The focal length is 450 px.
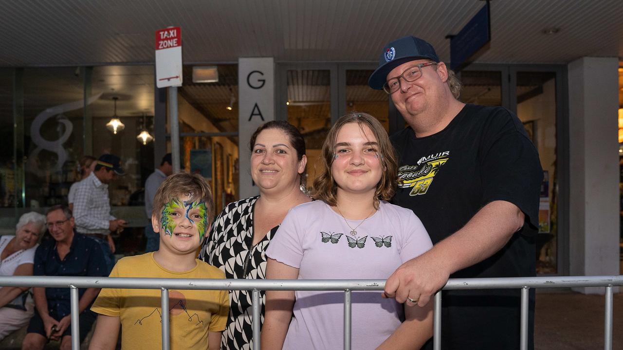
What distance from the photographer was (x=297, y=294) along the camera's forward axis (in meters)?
1.74

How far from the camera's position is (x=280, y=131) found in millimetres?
2369

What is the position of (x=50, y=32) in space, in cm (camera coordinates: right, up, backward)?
(-336, 184, -583)

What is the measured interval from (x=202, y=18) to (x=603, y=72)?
6117 mm

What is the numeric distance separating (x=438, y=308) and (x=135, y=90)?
286 inches

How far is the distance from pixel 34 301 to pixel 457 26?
547cm

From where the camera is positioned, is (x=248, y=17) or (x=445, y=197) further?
(x=248, y=17)

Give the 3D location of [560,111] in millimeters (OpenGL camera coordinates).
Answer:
(4130, 1062, -7496)

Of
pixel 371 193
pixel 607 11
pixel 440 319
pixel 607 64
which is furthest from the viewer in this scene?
pixel 607 64

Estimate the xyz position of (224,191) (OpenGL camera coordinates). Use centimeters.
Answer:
(-146, -27, -757)

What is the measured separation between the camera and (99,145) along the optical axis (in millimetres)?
7660

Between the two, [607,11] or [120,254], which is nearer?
[607,11]

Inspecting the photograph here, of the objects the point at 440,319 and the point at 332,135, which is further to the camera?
the point at 332,135

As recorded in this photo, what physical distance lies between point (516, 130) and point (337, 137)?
2.26ft

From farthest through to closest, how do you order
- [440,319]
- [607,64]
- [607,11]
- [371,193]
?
1. [607,64]
2. [607,11]
3. [371,193]
4. [440,319]

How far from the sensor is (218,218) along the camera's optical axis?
2.49 meters

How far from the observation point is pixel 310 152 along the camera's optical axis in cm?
645

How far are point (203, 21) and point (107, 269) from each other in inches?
122

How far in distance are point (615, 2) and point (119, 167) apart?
6.35m

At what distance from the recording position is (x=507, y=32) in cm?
596

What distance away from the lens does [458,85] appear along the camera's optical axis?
2.25 m

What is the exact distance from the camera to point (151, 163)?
7504 mm

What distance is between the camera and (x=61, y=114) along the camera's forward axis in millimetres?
7637
